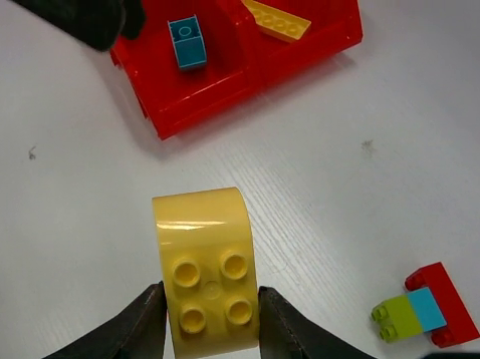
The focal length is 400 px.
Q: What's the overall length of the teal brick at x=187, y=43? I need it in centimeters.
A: 5.5 centimeters
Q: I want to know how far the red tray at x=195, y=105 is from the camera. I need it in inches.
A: 15.3 inches
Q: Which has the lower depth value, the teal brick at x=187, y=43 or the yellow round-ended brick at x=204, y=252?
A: the yellow round-ended brick
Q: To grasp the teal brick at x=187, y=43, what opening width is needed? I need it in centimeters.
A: 3.3 centimeters
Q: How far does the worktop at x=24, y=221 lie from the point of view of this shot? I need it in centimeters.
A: 40.2 centimeters
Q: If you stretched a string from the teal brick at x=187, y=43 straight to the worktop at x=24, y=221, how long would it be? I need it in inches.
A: 9.8 inches
